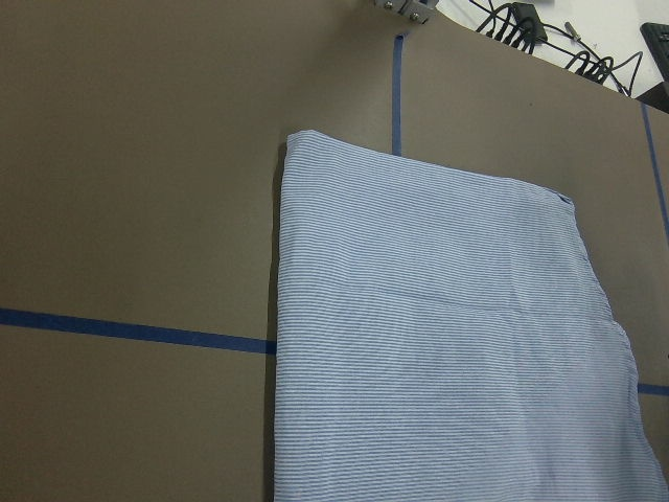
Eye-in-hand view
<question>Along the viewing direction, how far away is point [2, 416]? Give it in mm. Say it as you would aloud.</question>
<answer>two hundred eighty-one millimetres</answer>
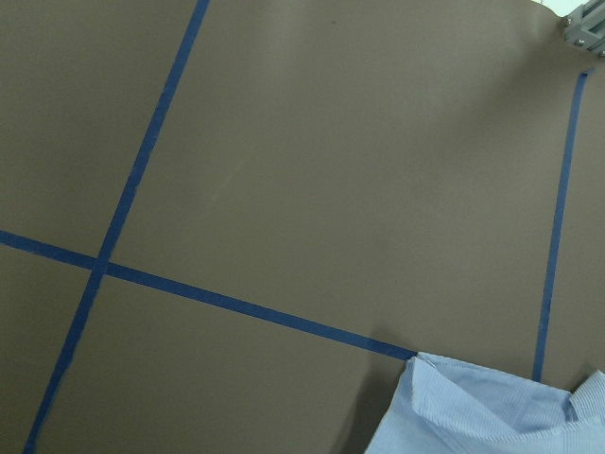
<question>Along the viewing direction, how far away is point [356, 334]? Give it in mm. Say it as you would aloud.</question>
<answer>three hundred seventy-nine millimetres</answer>
